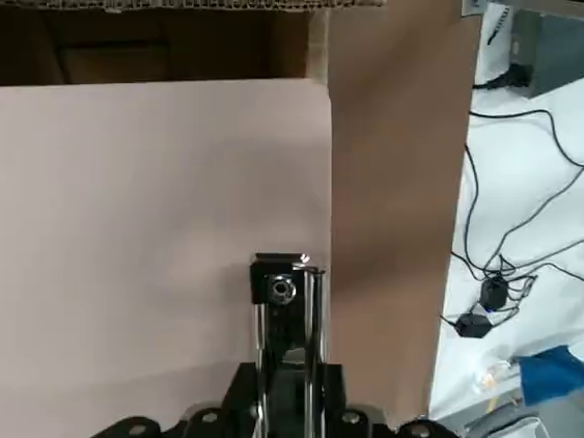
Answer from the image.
Measured from the fingertips in the gripper frame, the paper at 135,208 lies 0.057 m to the left, 0.068 m up and 0.003 m back.
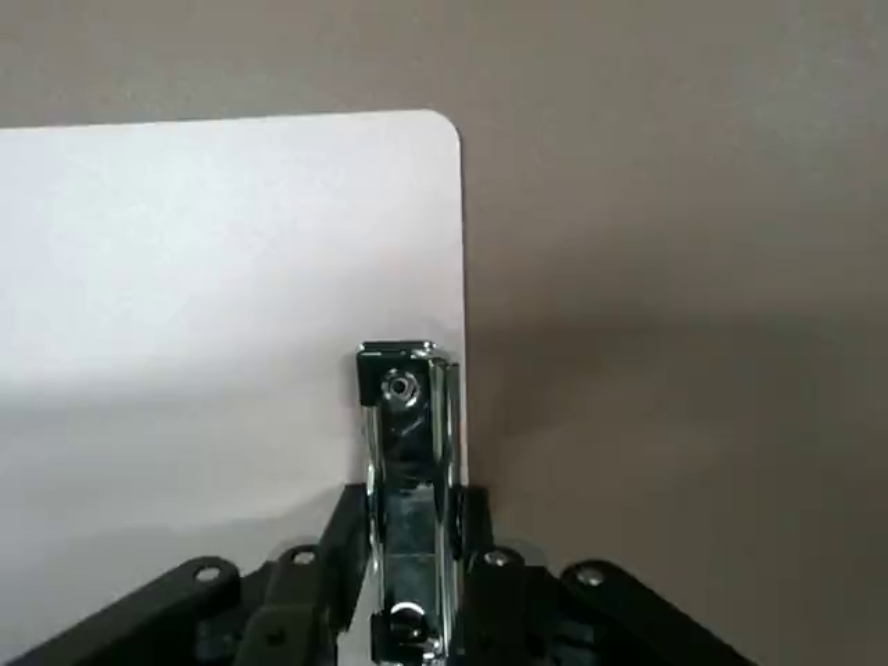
Measured from the fingertips in the gripper frame, the metal clip at 405,472 lies 0.002 m to the left, 0.018 m up and 0.014 m back.
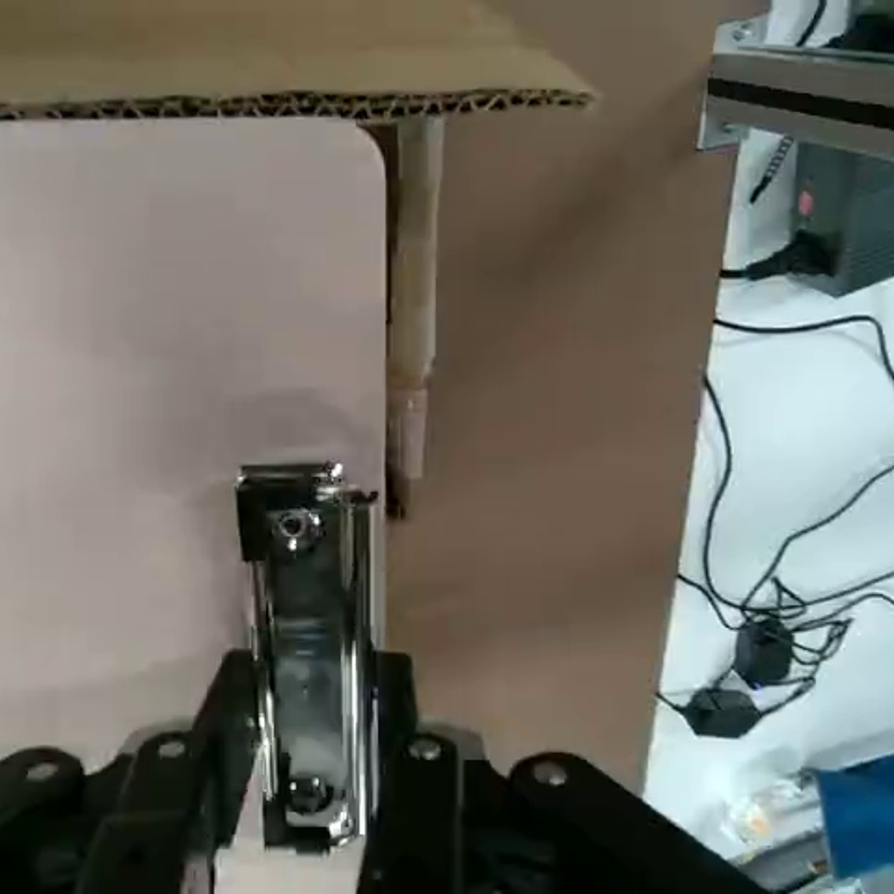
Measured from the fingertips in the gripper frame, the paper at 41,412 lies 0.054 m to the left, 0.061 m up and 0.007 m back.
